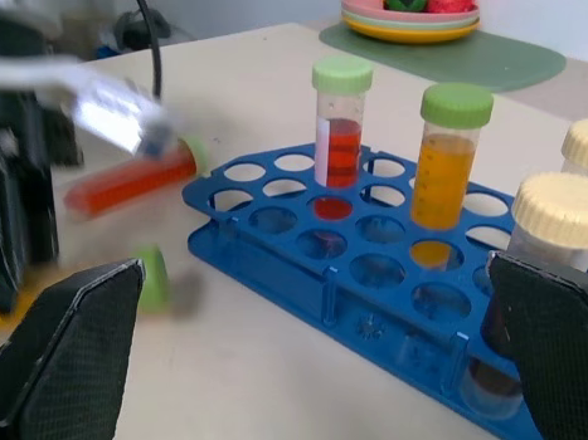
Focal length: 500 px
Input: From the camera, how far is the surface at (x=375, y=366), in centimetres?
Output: Roughly 25.4 centimetres.
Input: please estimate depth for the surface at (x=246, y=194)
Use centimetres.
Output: Around 34.5 centimetres.
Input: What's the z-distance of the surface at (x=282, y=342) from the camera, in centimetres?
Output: Roughly 26.6 centimetres.
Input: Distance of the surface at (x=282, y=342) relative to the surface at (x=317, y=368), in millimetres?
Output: It's about 25 millimetres.
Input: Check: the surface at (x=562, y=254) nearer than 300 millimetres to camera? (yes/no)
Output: Yes.
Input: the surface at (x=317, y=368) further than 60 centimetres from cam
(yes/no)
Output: No.
